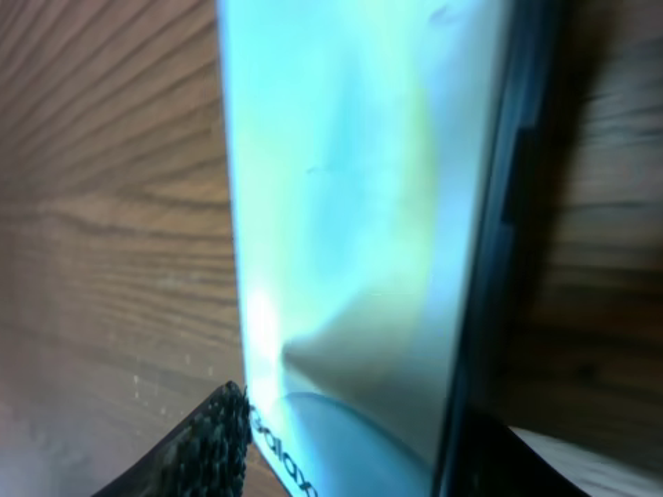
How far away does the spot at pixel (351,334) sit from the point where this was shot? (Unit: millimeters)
89
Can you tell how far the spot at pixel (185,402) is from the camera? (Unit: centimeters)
18.6
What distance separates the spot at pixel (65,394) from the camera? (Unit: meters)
0.283
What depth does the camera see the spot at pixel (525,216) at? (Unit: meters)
0.079
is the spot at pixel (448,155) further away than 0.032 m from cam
Yes
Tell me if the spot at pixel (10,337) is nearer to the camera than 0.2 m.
No
